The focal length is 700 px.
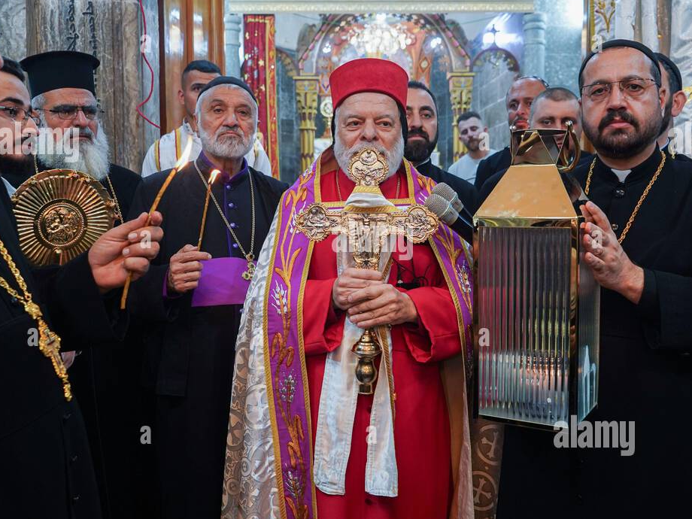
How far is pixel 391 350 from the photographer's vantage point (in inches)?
105

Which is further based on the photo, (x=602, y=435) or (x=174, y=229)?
(x=174, y=229)

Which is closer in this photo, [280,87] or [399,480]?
[399,480]

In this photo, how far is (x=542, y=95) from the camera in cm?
442

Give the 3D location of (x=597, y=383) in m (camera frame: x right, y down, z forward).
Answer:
(0.79, 0.39, 2.16)

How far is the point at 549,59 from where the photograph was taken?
13.3 meters

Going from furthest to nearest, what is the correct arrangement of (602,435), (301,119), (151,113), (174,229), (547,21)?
(301,119) > (547,21) > (151,113) > (174,229) > (602,435)

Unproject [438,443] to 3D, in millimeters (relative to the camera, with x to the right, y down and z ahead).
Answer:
(357, 712, 2690)

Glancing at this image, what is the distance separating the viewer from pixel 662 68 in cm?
331

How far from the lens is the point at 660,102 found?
2.58 meters

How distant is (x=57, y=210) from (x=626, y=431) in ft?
6.72

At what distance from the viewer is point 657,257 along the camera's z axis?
2380mm

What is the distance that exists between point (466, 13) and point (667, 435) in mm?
14722

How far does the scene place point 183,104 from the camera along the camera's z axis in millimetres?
6275

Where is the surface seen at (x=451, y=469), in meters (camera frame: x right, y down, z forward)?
(0.41, 0.82, 2.71)

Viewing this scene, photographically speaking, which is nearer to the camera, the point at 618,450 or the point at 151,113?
the point at 618,450

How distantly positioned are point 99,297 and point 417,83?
3.18 meters

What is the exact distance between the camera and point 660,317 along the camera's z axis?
7.01 feet

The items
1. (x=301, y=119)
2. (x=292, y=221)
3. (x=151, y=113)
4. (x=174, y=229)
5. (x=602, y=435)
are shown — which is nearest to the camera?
(x=602, y=435)

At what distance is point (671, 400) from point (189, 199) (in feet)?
7.60

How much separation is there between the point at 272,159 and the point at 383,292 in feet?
34.9

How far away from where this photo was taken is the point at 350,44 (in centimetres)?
1593

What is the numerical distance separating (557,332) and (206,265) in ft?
5.98
